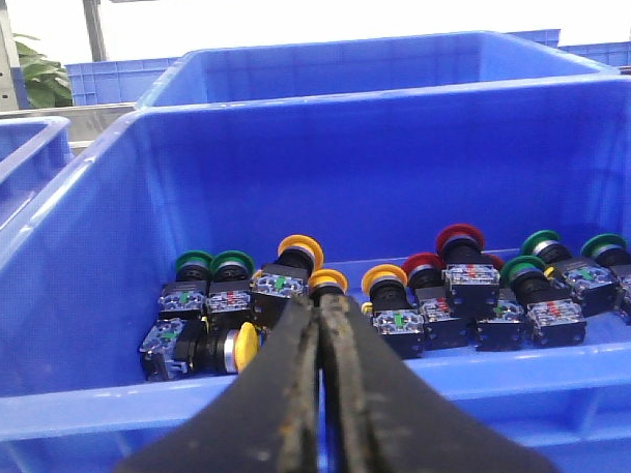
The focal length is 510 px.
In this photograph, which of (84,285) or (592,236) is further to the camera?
(592,236)

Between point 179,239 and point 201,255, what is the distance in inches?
1.04

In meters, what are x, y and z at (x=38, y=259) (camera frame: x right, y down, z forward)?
(-0.129, 0.010, 0.241)

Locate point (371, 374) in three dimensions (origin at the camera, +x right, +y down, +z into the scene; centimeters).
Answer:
(0.9, 2.2, 8.2)

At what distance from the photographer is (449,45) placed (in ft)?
2.334

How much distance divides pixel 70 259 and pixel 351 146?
24.0 cm

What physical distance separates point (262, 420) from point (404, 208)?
40.3cm

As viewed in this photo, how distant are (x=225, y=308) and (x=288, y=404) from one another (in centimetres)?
32.3

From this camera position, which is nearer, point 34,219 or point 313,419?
point 313,419

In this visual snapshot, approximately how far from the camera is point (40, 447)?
156 millimetres

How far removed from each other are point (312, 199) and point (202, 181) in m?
0.096

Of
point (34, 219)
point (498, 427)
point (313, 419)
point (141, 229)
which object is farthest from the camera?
point (141, 229)

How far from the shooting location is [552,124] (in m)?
0.429

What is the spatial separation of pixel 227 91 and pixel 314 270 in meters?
0.410

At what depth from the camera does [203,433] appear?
0.219ft

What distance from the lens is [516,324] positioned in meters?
0.366

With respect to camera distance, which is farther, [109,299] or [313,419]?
[109,299]

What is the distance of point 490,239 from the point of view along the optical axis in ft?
1.578

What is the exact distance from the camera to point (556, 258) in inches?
16.71

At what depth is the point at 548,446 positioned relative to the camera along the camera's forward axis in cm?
16.8

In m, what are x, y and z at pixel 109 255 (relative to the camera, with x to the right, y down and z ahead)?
(-0.129, 0.012, 0.322)

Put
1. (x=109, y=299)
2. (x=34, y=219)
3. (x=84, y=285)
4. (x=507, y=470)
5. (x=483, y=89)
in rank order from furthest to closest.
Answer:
(x=483, y=89)
(x=109, y=299)
(x=84, y=285)
(x=34, y=219)
(x=507, y=470)

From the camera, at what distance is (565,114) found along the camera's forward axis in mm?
425
